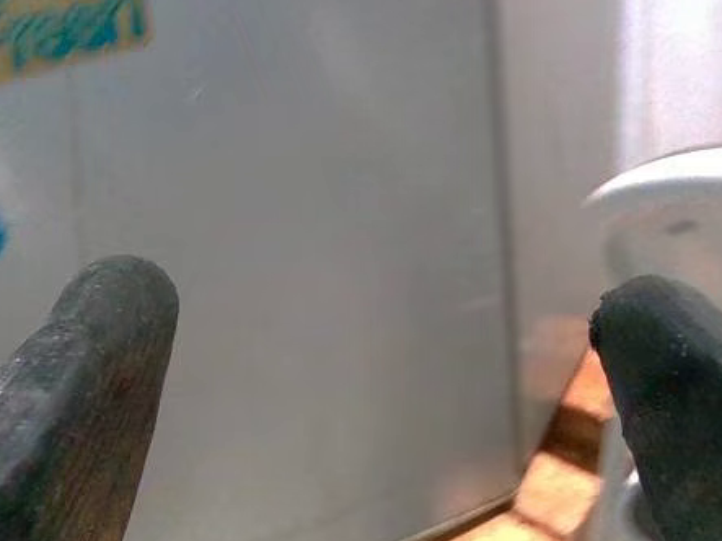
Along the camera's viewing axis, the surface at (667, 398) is three inches out.
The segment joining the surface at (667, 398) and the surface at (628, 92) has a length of thirty-two inches.
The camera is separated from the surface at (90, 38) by sixteen inches.
